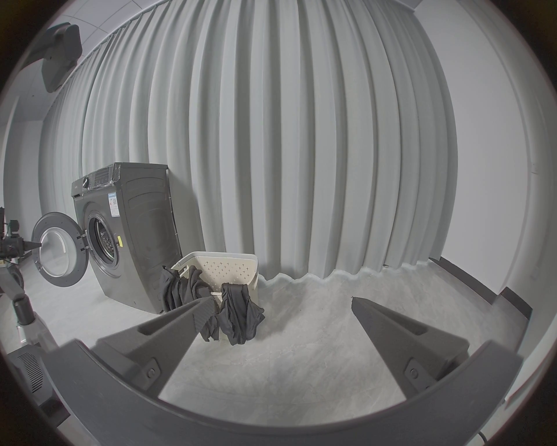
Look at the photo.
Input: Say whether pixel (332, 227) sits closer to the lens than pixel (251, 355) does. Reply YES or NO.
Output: NO
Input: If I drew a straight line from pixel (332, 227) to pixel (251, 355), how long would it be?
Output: ~825 mm
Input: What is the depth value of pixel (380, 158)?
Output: ~848 mm
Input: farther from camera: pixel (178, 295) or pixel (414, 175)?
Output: pixel (414, 175)
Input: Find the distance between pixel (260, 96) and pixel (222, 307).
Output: ~1046 mm
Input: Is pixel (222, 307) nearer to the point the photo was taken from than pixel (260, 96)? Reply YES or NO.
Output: YES
